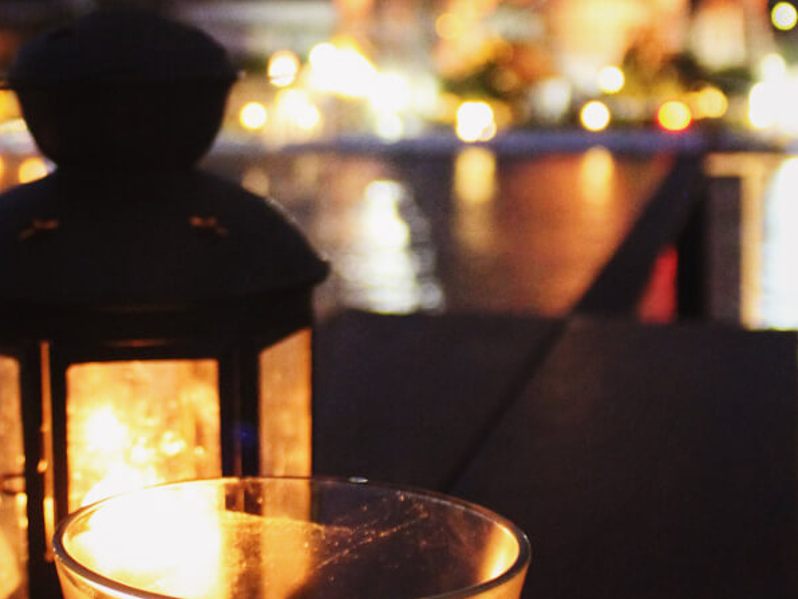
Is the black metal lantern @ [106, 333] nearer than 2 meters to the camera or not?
yes
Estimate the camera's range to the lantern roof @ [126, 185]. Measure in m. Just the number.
0.714
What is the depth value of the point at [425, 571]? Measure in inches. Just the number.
27.4
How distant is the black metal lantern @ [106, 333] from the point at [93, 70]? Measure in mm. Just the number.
81
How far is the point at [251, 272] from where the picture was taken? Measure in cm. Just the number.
71.2
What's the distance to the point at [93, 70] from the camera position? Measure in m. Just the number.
0.713
